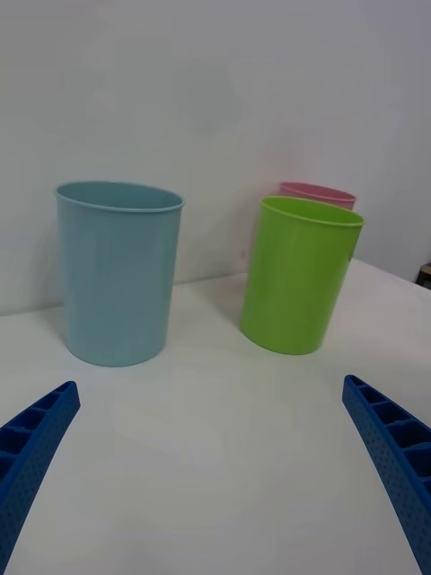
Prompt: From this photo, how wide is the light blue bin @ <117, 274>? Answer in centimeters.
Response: 14.6

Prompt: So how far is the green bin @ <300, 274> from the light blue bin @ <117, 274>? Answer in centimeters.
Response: 26.0

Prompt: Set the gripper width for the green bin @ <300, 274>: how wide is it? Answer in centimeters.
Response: 14.6

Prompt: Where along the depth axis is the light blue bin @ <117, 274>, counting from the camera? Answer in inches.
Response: 16.9

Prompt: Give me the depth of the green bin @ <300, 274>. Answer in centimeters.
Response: 51.7

